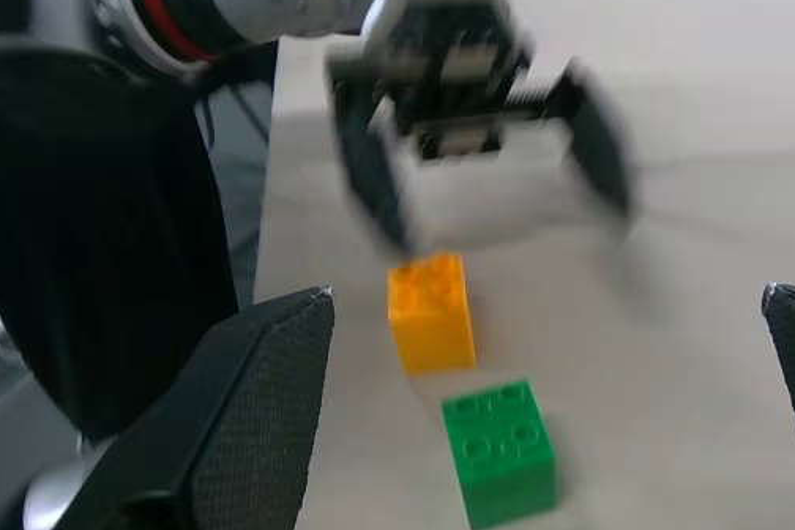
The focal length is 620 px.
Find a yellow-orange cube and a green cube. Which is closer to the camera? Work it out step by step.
Yellow-orange cube: at (426, 291), depth ≈ 24.2 cm
Green cube: at (503, 451), depth ≈ 19.1 cm
Compare the depths: 19.1 < 24.2
Closer to the camera: green cube
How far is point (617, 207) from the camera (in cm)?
26.6
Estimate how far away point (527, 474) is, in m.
0.19
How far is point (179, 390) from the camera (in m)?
0.07
